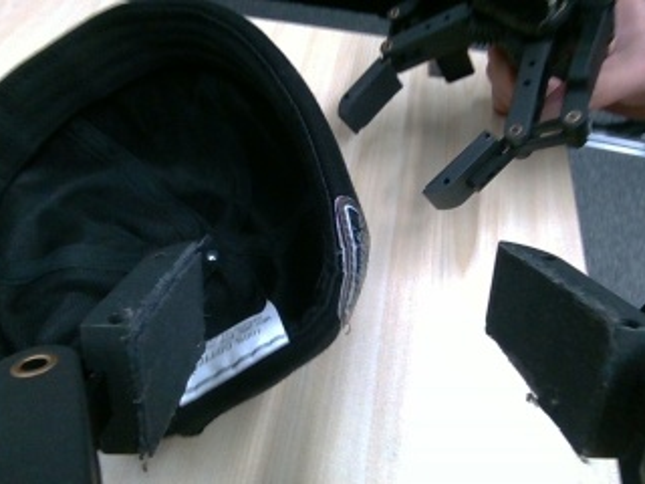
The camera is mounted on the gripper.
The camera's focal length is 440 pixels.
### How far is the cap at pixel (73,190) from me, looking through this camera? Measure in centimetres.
22.1 centimetres

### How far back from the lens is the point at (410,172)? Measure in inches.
10.8 inches

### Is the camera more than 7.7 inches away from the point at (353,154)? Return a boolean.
true

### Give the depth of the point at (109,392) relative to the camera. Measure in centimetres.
6.8 centimetres

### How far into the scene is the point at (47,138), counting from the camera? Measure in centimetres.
21.2 centimetres

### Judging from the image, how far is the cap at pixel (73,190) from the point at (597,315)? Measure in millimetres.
232 millimetres

